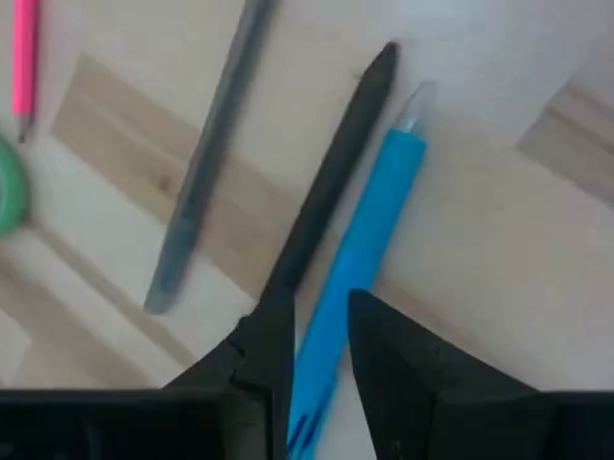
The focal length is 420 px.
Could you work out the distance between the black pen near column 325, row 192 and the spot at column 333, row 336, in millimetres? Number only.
47
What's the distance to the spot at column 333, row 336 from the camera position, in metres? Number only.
0.138
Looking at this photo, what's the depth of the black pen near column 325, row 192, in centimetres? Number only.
13.8
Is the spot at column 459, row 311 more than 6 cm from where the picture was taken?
Yes.
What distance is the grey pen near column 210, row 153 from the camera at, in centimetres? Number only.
15.1
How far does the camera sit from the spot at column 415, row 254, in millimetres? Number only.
138
